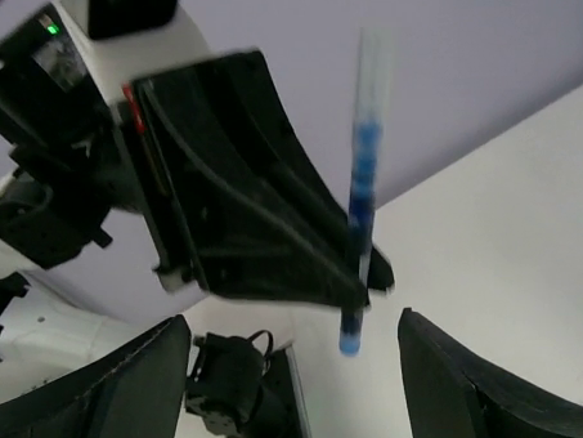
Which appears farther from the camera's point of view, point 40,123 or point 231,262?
point 40,123

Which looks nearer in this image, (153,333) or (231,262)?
(153,333)

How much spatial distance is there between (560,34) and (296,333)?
1.698 feet

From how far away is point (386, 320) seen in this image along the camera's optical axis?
1.947ft

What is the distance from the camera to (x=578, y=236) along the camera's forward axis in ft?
1.734

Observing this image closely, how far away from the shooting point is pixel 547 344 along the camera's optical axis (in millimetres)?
465

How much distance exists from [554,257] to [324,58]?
0.356 metres

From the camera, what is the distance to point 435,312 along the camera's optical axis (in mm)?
562

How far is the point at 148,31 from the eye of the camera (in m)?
0.225

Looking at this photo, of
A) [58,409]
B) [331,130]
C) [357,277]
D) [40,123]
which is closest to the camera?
[58,409]

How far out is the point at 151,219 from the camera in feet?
0.748

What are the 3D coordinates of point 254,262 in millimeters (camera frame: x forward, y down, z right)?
(219, 19, -16)

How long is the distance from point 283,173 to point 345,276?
0.169 ft

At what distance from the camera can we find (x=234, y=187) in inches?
7.79

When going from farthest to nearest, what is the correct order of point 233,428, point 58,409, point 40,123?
point 233,428
point 40,123
point 58,409

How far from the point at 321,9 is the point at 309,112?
0.416 ft

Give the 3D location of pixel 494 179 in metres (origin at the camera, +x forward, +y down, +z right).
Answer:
(0.656, -0.051, 0.264)

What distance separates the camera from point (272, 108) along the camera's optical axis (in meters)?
0.225

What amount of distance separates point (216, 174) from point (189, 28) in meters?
0.081

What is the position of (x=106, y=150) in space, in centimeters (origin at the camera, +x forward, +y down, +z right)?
(27.9, -3.6, -9.9)

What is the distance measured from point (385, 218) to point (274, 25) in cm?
29.4

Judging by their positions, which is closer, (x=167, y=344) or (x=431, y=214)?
(x=167, y=344)

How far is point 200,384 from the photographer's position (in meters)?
0.483
